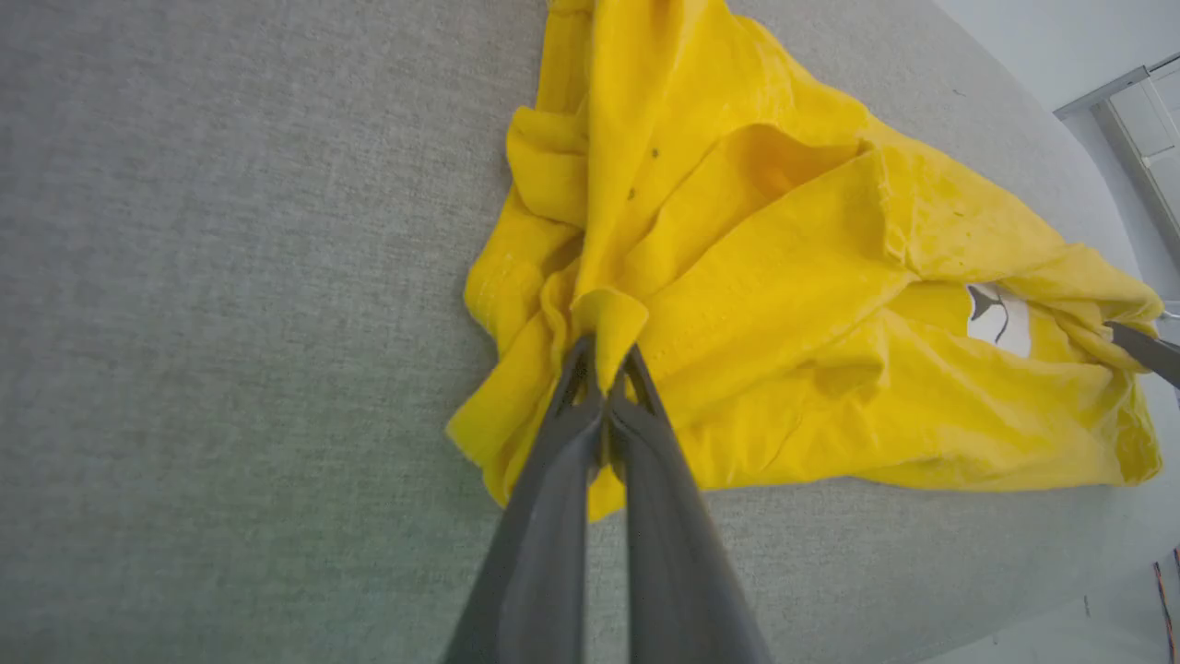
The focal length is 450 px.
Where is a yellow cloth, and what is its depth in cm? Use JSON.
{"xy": [735, 229], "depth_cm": 14.7}
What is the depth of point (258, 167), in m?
0.119
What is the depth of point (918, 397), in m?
0.197
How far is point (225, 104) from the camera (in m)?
0.118
